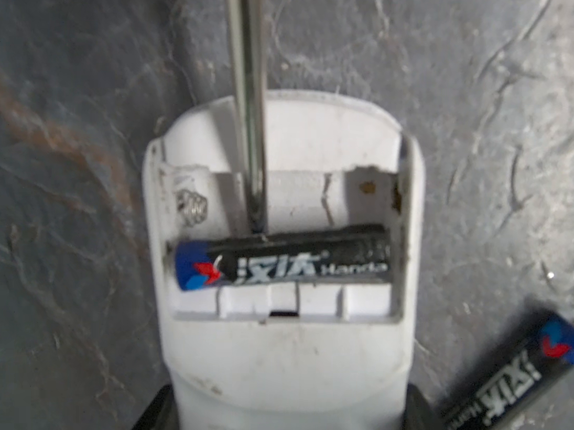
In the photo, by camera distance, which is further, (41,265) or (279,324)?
(41,265)

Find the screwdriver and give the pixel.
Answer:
(250, 84)

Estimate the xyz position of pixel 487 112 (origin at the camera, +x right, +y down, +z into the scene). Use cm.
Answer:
(4.4, -2.1, 7.6)

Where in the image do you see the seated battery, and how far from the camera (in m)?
[281, 266], 0.074 m

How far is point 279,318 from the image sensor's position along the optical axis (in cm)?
7.7

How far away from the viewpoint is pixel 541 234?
82 millimetres

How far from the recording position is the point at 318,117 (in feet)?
0.23

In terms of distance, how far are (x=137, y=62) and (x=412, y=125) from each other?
6.4 centimetres

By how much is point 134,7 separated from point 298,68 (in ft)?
0.13

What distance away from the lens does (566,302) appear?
0.283 feet

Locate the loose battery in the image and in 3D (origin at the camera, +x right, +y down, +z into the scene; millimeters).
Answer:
(514, 387), at (55, 39, 85)

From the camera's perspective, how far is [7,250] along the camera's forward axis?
97 millimetres

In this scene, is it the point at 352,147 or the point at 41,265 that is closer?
the point at 352,147

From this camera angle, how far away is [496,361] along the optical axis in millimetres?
93

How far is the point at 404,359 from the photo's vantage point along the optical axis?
0.08 meters

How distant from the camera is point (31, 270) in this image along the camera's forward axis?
0.10 metres

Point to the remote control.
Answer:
(283, 356)

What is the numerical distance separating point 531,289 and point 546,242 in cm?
1.2

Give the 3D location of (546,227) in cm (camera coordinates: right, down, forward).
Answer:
(6.1, 0.3, 8.2)

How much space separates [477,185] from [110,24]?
9.0 centimetres

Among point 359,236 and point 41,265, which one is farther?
point 41,265
